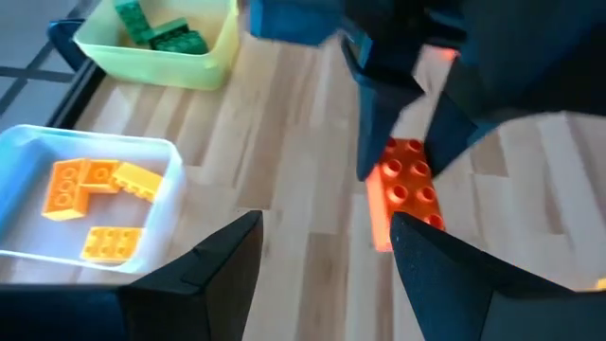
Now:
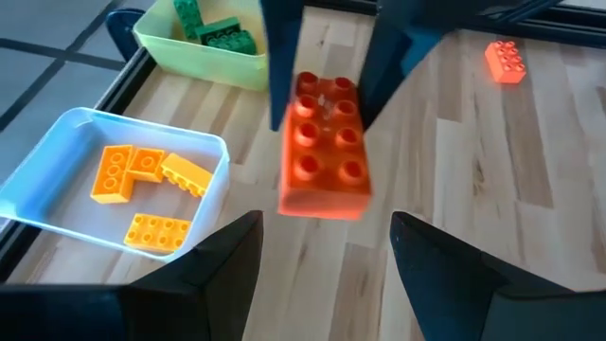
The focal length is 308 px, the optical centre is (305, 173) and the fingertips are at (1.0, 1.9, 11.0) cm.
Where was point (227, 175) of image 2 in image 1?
[182, 178]
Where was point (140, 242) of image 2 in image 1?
[98, 256]
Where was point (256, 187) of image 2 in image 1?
[214, 187]
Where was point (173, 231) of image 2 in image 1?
[132, 240]
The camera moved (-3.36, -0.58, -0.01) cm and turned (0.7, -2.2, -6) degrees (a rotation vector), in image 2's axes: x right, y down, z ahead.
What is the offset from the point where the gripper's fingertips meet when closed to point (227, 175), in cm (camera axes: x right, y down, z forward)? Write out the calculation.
Same point in image 1: (182, 178)
Lens distortion: small
Corrected for the turn = (182, 178) rotated by (-0.7, 2.2, 6) degrees = (195, 170)
Shift in x = 195 - 227 = -32 px
Pixels from centre = 195 - 305 = -110 px
Depth = (focal length * move right - pixels from centre * move ahead) / shift = (308 * (-3.36) - (-110) * (-0.01)) / (-32) = (-1034.88 - 1.1) / (-32) = -1035.98 / (-32) = 32.4 cm
Right of the camera = (x - centre x) * depth / focal length = (227 - 305) * 32.4 / 308 = -8.2 cm
Down from the camera = (y - centre y) * depth / focal length = (175 - 173) * 32.4 / 308 = 0.2 cm
From the fingertips = (right, down, depth) - fingertips = (-8.2, 0.2, 32.4) - (1.0, 1.9, 11.0) = (-9.2, -1.7, 21.4) cm
Would the fingertips close on that exact spot? no
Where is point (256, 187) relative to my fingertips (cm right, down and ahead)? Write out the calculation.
Same point in image 1: (214, 187)
Lens distortion: small
Corrected for the turn = (214, 187) rotated by (-0.7, 2.2, 6) degrees = (226, 182)
Shift in x = 226 - 256 = -30 px
Pixels from centre = 226 - 305 = -79 px
Depth = (focal length * move right - pixels from centre * move ahead) / shift = (308 * (-3.36) - (-79) * (-0.01)) / (-30) = (-1034.88 - 0.79) / (-30) = -1035.67 / (-30) = 34.5 cm
Right of the camera = (x - centre x) * depth / focal length = (256 - 305) * 34.5 / 308 = -5.5 cm
Down from the camera = (y - centre y) * depth / focal length = (187 - 173) * 34.5 / 308 = 1.6 cm
From the fingertips = (right, down, depth) - fingertips = (-5.5, 1.6, 34.5) - (1.0, 1.9, 11.0) = (-6.5, -0.3, 23.5) cm
Would the fingertips close on that exact spot? no
